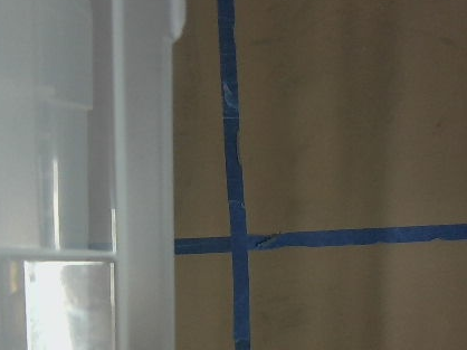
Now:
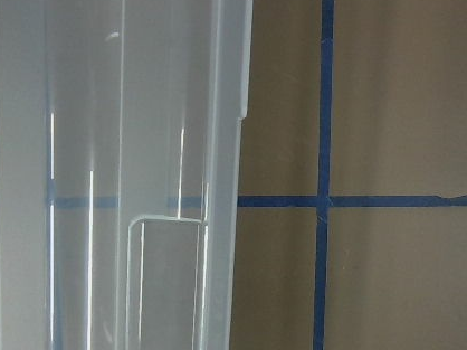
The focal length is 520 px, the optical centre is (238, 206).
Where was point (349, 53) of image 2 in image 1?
out of view
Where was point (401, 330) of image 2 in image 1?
out of view
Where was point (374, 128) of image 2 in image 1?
out of view
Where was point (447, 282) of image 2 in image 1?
out of view
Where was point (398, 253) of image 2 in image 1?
out of view
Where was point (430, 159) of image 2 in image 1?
out of view
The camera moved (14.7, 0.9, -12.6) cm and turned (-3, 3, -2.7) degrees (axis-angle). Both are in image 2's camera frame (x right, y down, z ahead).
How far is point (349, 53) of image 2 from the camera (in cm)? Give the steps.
In image 1: out of view, so can't triangulate
Estimated depth ≈ 43.7 cm
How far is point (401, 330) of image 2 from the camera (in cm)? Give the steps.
In image 1: out of view, so can't triangulate
Estimated depth ≈ 48.4 cm
